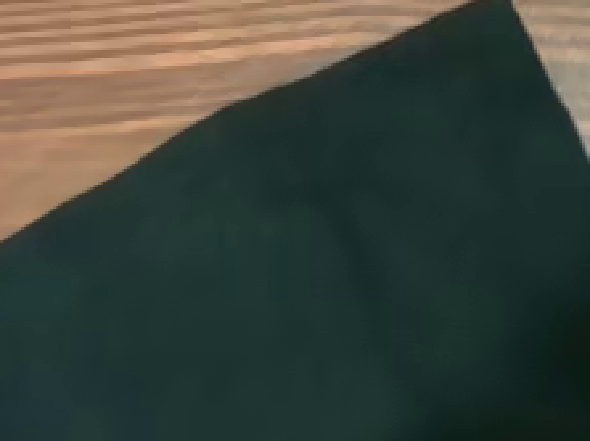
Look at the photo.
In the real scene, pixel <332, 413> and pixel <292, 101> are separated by 6.7 centimeters, point to point.
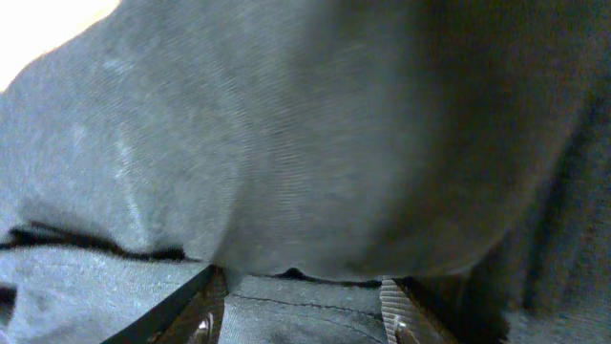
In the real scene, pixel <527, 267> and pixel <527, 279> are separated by 0.4 centimeters, point to point.
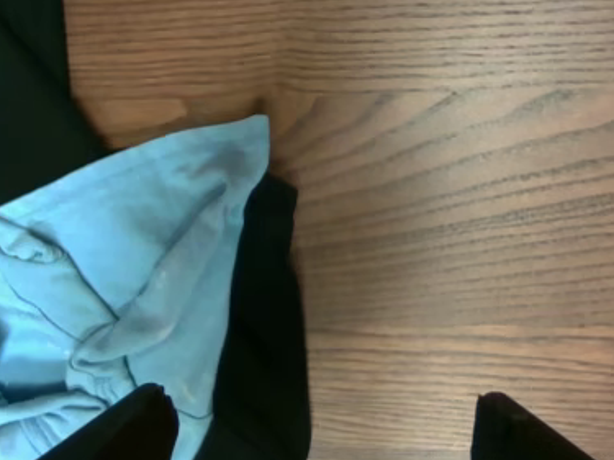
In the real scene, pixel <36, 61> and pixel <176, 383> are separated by 17.6 centimeters, point to point.
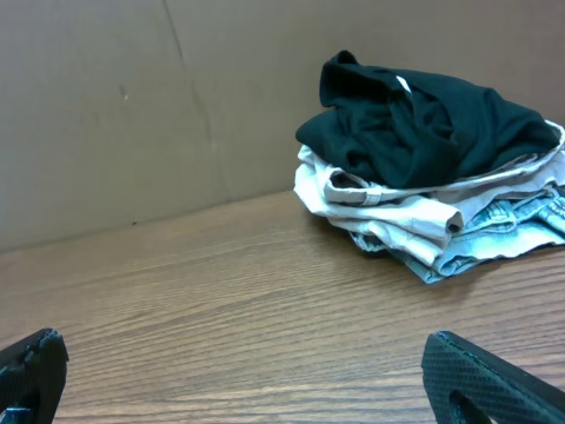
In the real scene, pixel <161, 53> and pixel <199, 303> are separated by 34.1 centimeters, point to point.
